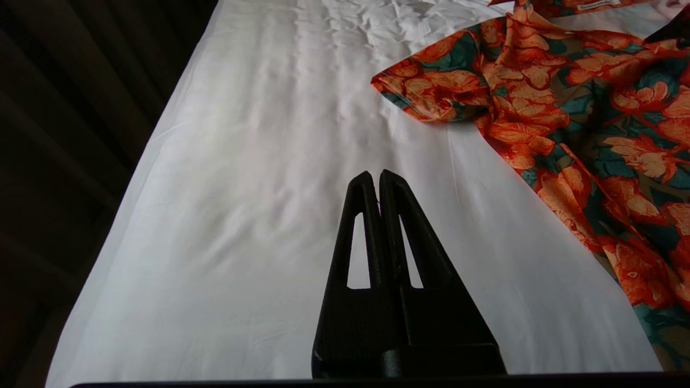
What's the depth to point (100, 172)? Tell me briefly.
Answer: Its depth is about 115.3 centimetres.
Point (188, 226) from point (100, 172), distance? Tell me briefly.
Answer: approx 105.2 centimetres
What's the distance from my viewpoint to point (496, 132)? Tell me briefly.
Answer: It's about 40.1 centimetres away.
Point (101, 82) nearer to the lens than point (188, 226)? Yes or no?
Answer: No
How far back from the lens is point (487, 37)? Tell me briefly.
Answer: 53.6 centimetres.
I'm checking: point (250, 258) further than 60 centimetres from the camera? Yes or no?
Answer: No
